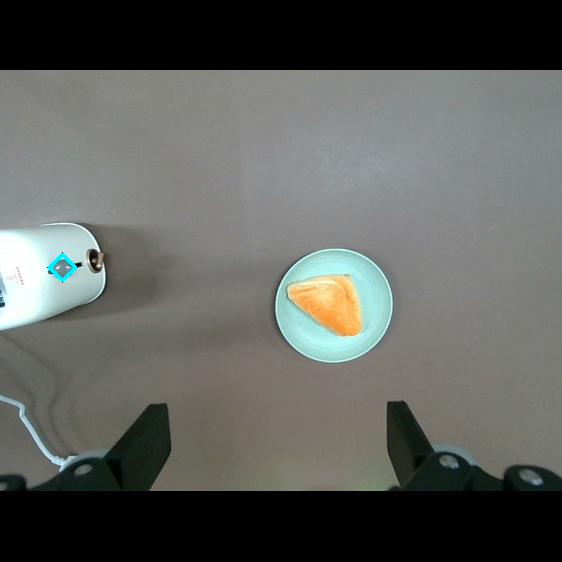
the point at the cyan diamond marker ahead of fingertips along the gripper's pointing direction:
326 mm
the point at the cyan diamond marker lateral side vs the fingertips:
left
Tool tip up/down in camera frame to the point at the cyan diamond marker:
up
